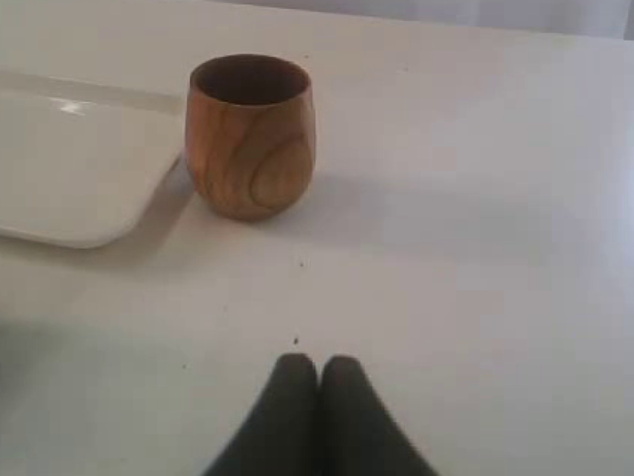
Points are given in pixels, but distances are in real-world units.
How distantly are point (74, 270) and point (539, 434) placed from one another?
240mm

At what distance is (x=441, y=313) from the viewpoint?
36.9 centimetres

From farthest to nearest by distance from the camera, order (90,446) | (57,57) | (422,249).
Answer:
(57,57)
(422,249)
(90,446)

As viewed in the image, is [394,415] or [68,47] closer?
[394,415]

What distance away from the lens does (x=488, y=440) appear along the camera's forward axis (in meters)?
0.306

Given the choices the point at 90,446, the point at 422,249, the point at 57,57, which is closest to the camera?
the point at 90,446

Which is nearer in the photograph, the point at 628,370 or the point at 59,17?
the point at 628,370

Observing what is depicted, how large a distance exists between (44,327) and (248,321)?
0.315 ft

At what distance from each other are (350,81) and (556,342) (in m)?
0.311

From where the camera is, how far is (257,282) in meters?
0.383

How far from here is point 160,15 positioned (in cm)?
69.4

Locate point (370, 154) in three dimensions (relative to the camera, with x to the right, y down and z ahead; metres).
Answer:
(0.036, -0.056, 0.499)

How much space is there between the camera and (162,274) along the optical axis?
384 mm

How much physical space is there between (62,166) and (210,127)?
0.421ft

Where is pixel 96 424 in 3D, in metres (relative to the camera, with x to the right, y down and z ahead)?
(-0.090, 0.076, 0.304)

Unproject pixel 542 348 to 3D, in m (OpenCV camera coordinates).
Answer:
(0.107, 0.052, 0.352)

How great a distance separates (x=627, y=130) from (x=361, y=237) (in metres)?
0.251

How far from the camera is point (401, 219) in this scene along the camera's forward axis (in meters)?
0.436

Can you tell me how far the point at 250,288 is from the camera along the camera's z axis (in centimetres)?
37.8

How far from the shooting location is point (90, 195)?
434 millimetres

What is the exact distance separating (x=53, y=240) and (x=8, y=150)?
11.7cm

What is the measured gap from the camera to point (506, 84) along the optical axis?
605 millimetres

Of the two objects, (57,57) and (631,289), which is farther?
(57,57)
